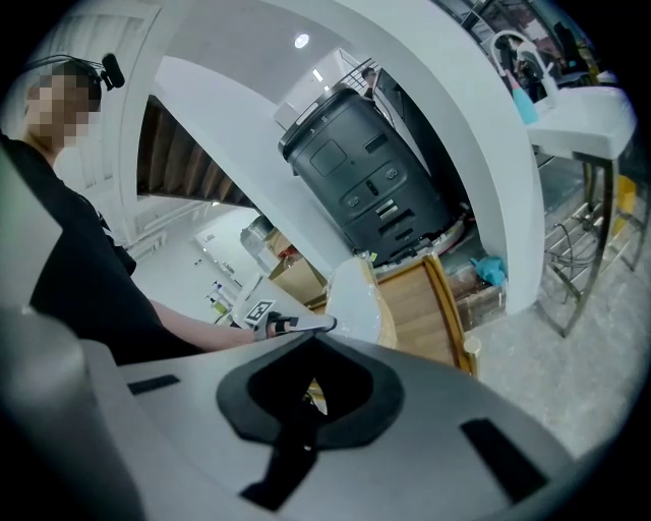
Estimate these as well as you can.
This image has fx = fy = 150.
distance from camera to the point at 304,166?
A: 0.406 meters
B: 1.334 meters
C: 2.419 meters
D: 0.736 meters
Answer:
D
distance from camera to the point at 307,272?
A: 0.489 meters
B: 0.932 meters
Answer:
B
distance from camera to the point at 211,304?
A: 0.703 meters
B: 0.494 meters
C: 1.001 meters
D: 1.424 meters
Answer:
C
